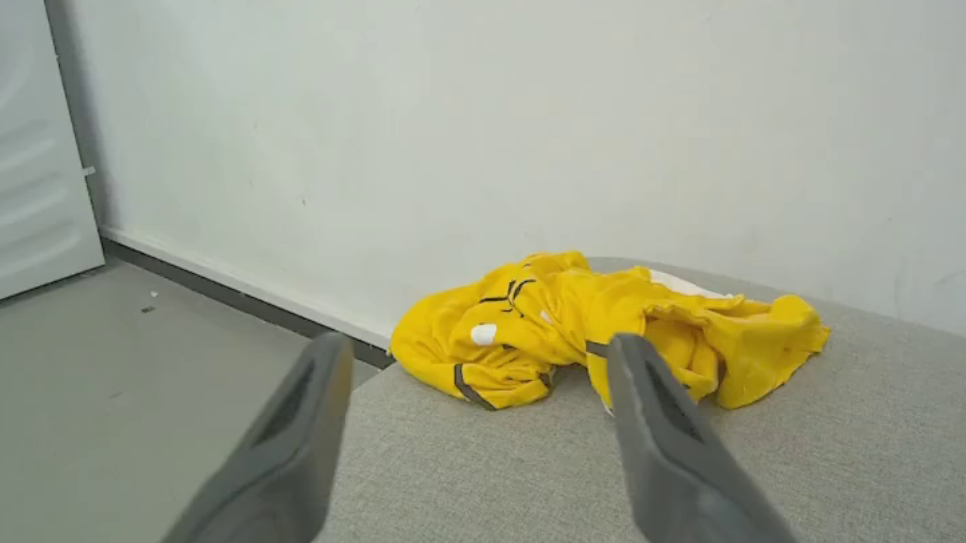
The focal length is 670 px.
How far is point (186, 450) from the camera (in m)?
0.954
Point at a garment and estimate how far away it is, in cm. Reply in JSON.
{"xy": [485, 339], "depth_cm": 39.8}
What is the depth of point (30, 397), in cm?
105.1
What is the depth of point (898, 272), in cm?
63.3
